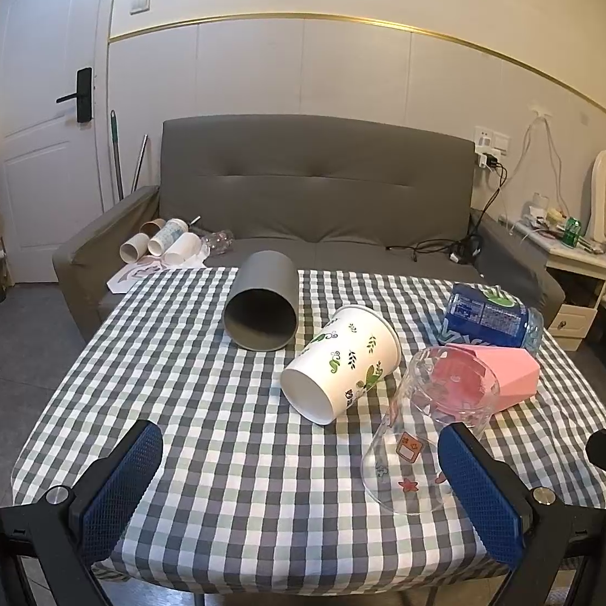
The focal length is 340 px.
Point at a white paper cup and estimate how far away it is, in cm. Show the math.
Location: (359, 347)
Edge pixels: (299, 413), (384, 319)
Apparent size = √((384 − 299)² + (413 − 319)²) = 127 px
Real size ≈ 10.0 cm
Depth = focal length × real size / apparent size = 340 × 10.0 / 127 = 26.8 cm
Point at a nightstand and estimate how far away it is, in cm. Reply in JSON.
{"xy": [580, 296], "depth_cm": 107.3}
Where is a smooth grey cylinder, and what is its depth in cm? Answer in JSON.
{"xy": [261, 310], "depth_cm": 36.9}
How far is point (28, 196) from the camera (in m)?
1.19
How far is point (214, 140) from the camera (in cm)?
102.3
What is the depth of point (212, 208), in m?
1.11
